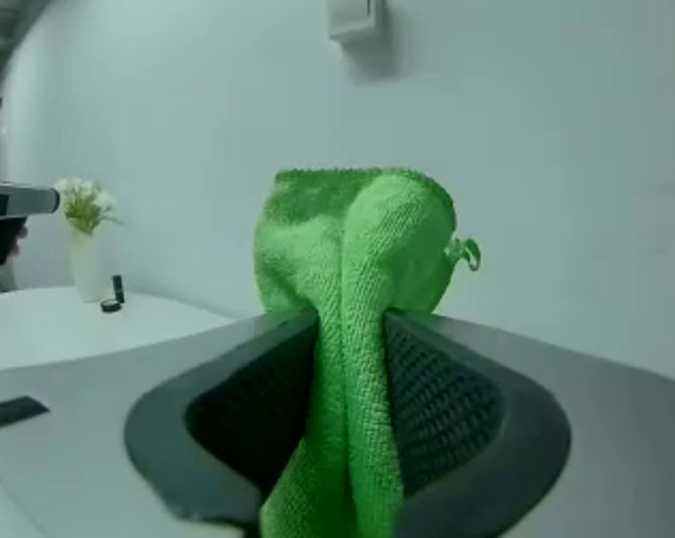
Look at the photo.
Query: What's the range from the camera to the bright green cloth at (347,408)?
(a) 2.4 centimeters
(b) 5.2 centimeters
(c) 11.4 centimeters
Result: (c)
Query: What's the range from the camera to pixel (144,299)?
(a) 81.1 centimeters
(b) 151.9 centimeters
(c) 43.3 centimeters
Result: (a)
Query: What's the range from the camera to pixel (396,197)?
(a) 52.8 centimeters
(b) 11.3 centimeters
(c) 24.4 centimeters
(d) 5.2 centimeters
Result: (b)
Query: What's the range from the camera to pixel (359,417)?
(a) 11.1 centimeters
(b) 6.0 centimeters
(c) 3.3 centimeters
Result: (a)
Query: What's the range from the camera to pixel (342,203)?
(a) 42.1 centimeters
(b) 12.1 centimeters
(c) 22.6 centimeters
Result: (b)
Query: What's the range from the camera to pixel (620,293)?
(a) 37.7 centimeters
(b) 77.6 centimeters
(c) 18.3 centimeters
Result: (a)
